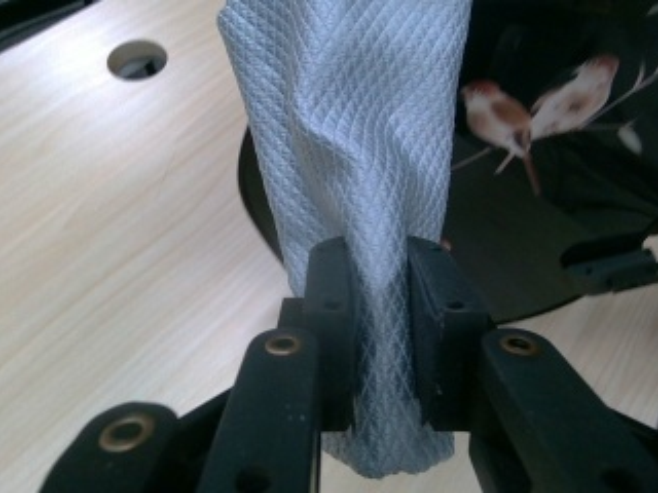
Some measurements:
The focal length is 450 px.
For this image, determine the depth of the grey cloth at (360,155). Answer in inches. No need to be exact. Its depth is about 4 inches.
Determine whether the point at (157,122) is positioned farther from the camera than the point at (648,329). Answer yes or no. yes
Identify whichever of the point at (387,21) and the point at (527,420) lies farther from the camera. It would be the point at (387,21).
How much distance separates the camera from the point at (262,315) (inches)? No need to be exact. Around 11 inches.
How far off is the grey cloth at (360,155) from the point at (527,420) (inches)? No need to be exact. Straight line: 2 inches.
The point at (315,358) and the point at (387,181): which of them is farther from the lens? It would be the point at (387,181).
